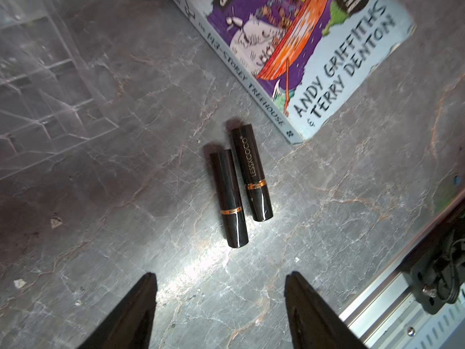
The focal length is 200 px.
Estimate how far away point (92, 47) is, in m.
0.159
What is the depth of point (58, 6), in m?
0.153
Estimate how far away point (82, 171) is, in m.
0.159
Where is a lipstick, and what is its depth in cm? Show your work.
Pixel: (242, 134)
Opposite edges: (240, 126), (265, 220)
Apparent size = √((265 - 240)² + (220 - 126)²) = 97 px
Physical size ≈ 7.9 cm
Depth = focal length × physical size / apparent size = 200 × 7.9 / 97 = 16.3 cm
